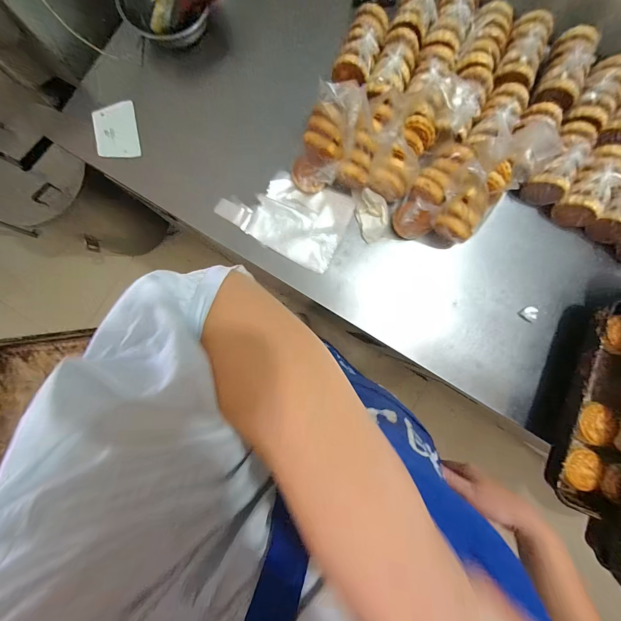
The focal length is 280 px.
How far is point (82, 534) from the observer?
0.401 ft

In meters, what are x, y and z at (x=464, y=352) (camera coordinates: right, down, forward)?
(0.337, 0.091, 0.603)

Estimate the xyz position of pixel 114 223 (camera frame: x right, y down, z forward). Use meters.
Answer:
(-0.926, -0.412, 1.302)

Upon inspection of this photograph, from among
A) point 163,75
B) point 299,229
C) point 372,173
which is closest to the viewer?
point 372,173

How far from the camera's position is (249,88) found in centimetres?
75.0

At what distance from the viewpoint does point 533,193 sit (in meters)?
0.581

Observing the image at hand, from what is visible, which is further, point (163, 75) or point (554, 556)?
point (163, 75)

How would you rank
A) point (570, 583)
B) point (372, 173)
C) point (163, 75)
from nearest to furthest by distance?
1. point (570, 583)
2. point (372, 173)
3. point (163, 75)

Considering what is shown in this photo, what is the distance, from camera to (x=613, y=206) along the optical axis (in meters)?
0.554

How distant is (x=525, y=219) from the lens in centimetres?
60.9

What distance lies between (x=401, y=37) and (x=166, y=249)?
4.294 ft

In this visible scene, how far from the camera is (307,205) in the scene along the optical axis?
61.1cm

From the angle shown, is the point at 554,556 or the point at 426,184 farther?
the point at 426,184

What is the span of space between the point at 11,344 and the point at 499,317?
3.829 feet

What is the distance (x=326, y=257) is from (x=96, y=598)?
560mm

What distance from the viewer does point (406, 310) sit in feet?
2.048

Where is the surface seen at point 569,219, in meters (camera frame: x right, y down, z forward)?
(0.552, -0.193, 0.587)

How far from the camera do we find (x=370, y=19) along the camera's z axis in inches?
21.97

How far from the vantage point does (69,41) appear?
62.1 centimetres

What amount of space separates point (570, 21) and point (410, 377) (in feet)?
4.077

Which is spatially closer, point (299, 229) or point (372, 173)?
point (372, 173)

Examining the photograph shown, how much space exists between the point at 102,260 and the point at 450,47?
5.127 feet

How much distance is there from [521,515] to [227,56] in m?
1.082
